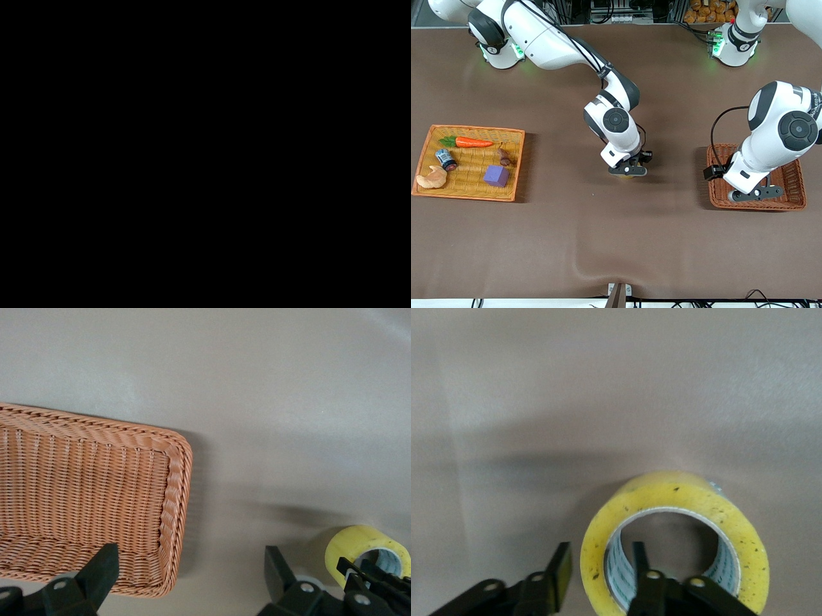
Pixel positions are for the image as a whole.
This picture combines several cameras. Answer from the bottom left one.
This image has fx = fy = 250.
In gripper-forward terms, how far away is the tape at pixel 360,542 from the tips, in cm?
About 20.6 centimetres, forward only.
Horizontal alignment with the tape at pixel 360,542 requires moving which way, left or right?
Looks like right.
